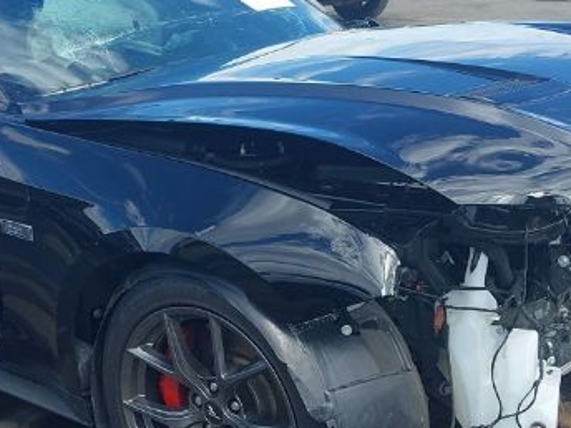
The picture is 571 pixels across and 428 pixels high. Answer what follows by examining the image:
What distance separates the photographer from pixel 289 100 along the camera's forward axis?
3.11m

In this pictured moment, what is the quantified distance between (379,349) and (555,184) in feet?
1.99

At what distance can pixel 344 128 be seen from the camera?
2891mm

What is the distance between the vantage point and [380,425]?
2.85 metres

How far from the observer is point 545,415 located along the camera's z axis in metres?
3.01

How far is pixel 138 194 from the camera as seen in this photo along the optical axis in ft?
10.0

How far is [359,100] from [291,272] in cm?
55

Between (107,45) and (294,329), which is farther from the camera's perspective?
(107,45)

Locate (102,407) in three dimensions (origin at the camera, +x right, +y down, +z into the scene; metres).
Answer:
(-0.56, 0.59, 3.34)

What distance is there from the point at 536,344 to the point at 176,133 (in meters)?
1.11

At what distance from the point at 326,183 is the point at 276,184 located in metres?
0.14

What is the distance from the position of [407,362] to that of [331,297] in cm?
33

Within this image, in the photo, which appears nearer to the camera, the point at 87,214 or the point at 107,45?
the point at 87,214

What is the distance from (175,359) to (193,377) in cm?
7

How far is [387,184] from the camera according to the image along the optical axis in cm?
276

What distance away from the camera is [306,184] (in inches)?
113

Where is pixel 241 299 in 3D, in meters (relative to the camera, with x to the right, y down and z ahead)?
(-0.12, 0.22, 2.90)

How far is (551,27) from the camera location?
4.17m

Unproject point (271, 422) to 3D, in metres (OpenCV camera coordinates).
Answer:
(-0.04, 0.56, 3.02)

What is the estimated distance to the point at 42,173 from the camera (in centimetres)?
326
